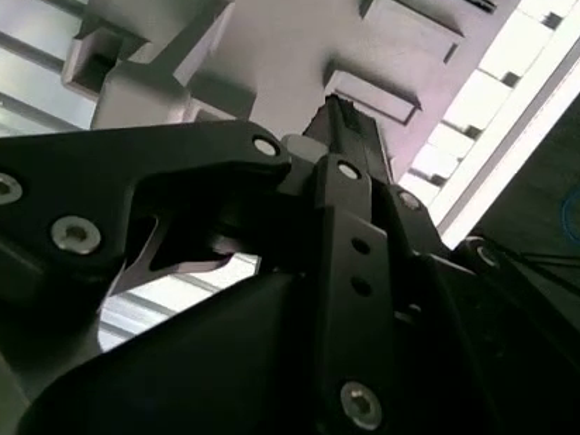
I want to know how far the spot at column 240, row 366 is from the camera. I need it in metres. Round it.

0.07 metres.

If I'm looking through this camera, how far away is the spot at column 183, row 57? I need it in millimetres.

223 millimetres.

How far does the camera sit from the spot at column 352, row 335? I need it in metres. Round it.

0.08 metres.

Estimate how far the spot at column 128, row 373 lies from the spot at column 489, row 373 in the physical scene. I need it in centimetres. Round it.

5 centimetres.

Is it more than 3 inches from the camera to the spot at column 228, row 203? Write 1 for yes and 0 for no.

1

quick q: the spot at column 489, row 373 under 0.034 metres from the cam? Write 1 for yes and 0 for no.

0

